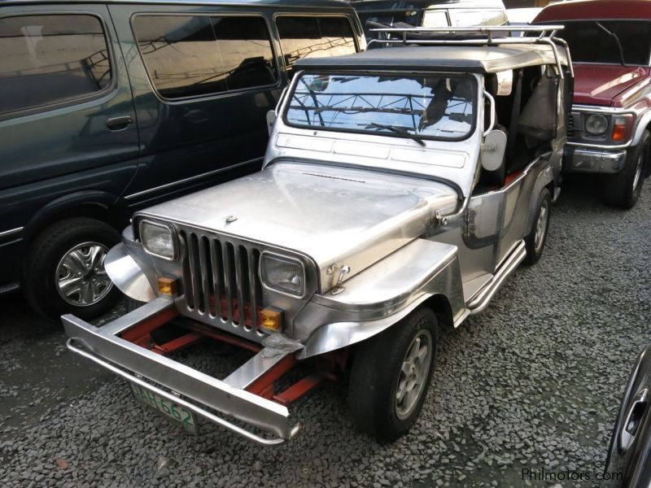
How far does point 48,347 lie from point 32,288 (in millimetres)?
429

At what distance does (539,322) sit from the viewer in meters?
3.79

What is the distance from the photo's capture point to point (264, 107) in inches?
193

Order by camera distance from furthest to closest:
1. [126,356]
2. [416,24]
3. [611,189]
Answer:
[416,24] → [611,189] → [126,356]

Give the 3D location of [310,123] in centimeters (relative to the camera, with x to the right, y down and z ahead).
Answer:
(-11, -85, 367)

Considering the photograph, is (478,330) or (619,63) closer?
(478,330)

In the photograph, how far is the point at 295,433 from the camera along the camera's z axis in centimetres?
208

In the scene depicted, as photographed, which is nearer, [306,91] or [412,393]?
[412,393]

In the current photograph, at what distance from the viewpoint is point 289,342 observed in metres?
2.37

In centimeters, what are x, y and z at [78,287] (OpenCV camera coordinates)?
(-177, 31, 376)

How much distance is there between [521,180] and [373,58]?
139 cm

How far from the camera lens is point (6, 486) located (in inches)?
99.3

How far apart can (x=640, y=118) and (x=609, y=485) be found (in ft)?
15.4

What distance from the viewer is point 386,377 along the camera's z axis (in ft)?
7.91

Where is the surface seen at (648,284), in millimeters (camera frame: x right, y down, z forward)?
(2661, 331, 4305)

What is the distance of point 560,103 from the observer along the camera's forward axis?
4371mm

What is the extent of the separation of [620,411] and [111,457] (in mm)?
2391

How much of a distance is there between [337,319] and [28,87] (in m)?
2.66

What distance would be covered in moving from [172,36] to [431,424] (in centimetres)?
348

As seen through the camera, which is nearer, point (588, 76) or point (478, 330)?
point (478, 330)

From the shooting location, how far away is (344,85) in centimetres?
357

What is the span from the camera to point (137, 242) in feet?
9.40

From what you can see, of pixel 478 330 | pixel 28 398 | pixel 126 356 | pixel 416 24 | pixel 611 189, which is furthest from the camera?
pixel 416 24
